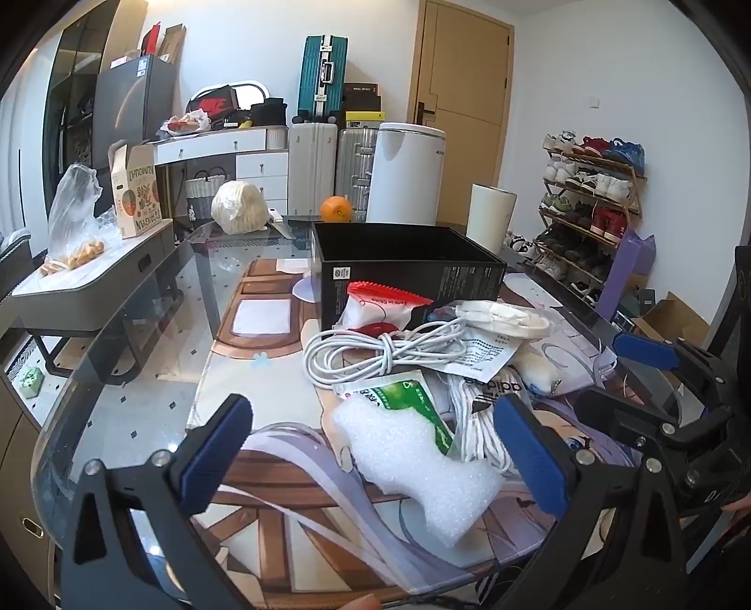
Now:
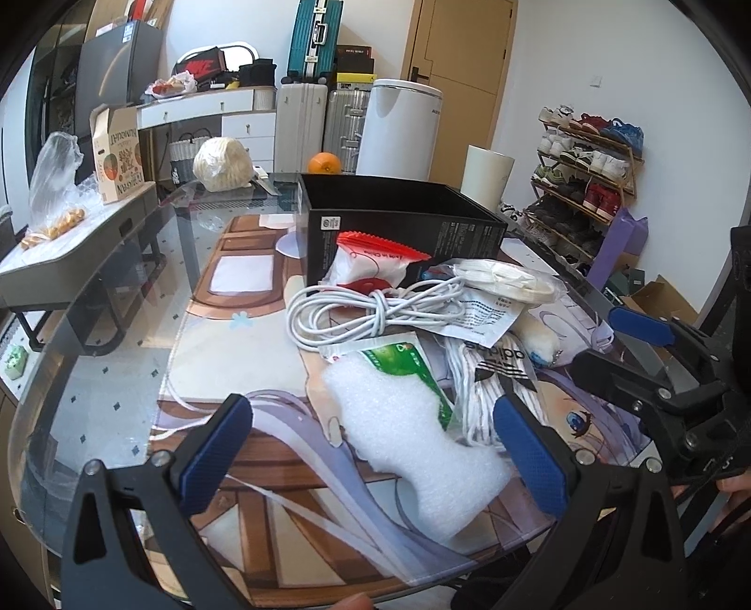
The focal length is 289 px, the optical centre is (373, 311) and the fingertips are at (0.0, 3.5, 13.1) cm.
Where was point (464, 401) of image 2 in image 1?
[463, 430]
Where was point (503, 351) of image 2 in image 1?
[501, 385]
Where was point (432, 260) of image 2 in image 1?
[435, 303]
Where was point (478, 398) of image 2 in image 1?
[475, 428]
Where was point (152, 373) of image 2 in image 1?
[170, 405]
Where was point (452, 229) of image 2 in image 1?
[454, 273]
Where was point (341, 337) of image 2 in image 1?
[353, 376]
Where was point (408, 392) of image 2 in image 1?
[408, 422]
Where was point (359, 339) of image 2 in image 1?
[369, 377]
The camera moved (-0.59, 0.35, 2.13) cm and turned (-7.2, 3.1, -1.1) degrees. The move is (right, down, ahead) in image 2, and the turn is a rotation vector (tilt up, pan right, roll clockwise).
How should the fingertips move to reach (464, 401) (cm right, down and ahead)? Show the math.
In image 1: (463, 430)
Lens distortion: too large to triangulate
Depth ≈ 14.6 cm
Right of the camera ≈ 4.9 cm
Down from the camera ≈ 4.9 cm
From the fingertips = (right, down, depth) - fingertips = (4.9, 4.9, 14.6) - (0.0, 3.5, 13.1) = (4.9, 1.4, 1.5) cm
Between the fingers? maybe
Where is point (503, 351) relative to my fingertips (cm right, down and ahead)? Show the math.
In image 1: (501, 385)
Lens distortion: small
With the camera's turn undone = (501, 385) rotated by (7.2, -3.1, 1.1) degrees = (479, 348)
Shift in x = 479 - 503 = -24 px
Pixels from centre = 479 - 373 = 106 px
Depth = (focal length · move right - pixels from centre · move ahead) / shift = (289 · (-0.59) - 106 · 2.13) / (-24) = (-170.51 - 225.78) / (-24) = -396.29 / (-24) = 16.5 cm
Right of the camera ≈ 8.1 cm
Down from the camera ≈ 2.5 cm
From the fingertips = (right, down, depth) - fingertips = (8.1, 2.5, 16.5) - (0.0, 3.5, 13.1) = (8.1, -1.0, 3.4) cm
Between the fingers? no
